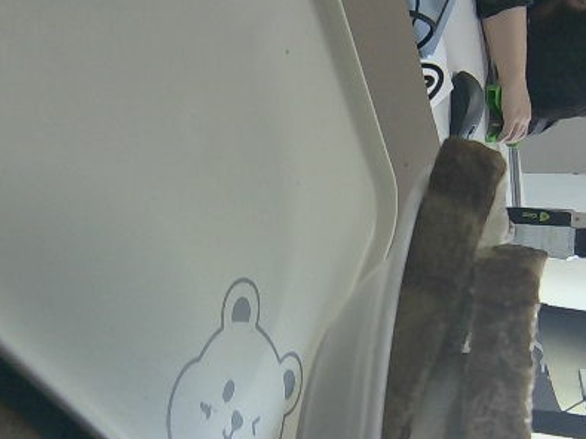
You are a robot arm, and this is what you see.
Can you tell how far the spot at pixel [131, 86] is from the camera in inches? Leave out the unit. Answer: 9.7
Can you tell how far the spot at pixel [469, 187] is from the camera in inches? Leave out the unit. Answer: 7.1
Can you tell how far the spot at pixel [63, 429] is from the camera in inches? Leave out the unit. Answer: 8.6
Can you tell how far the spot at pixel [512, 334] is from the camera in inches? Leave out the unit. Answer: 6.5
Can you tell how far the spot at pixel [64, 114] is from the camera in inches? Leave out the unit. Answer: 8.6
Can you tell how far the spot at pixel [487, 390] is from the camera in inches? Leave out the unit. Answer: 6.3
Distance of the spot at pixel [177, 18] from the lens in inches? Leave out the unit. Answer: 10.5
